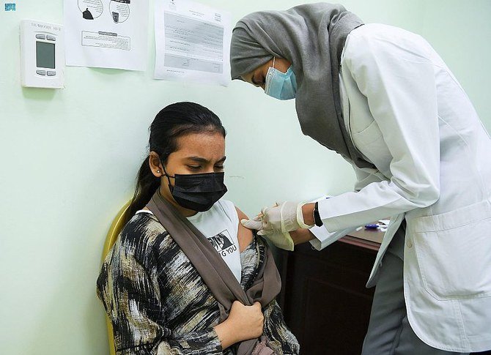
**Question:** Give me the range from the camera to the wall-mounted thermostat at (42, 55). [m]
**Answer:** 1.325 metres.

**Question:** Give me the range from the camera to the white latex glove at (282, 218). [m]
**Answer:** 1.473 metres.

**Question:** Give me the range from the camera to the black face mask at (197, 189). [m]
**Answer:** 1.411 metres.

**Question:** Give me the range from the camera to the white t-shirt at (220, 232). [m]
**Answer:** 1.498 metres.

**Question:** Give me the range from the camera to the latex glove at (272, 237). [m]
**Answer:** 1.628 metres.

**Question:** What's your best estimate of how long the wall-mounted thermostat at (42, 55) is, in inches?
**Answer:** 4.9 inches.

